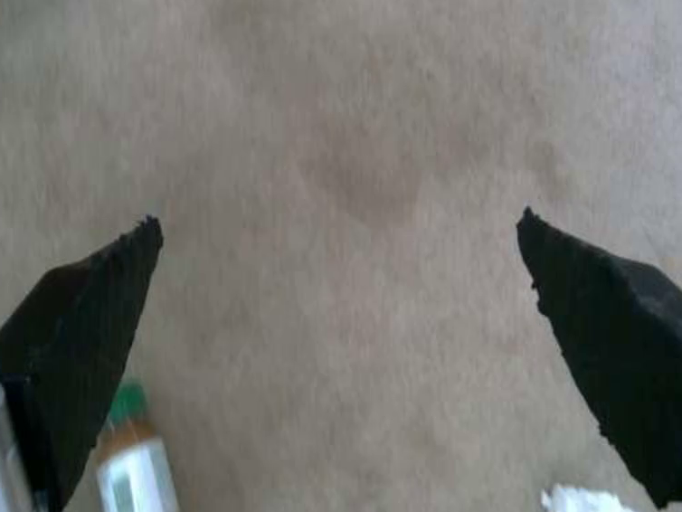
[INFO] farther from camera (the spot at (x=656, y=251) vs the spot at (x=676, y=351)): The spot at (x=656, y=251)
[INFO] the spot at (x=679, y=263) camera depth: 0.576 metres
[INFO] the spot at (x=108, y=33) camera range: 0.460 metres
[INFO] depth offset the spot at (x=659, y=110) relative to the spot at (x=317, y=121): 0.145 metres
